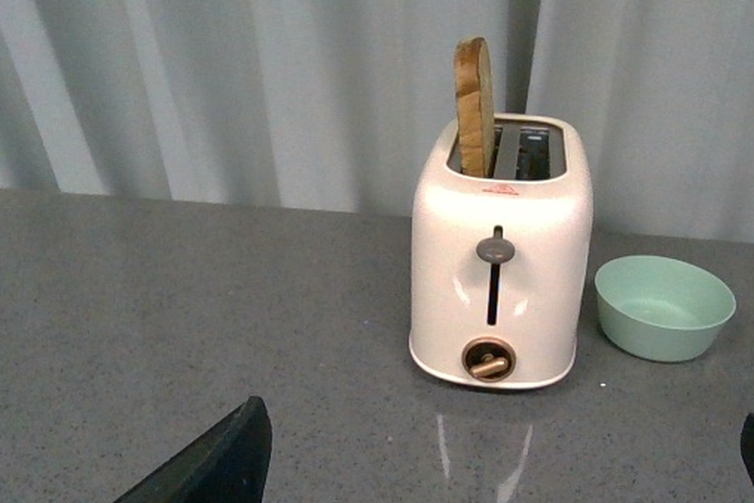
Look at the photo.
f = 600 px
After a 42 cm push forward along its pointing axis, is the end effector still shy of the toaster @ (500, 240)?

No.

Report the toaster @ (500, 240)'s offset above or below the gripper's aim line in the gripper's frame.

8.4 cm down.

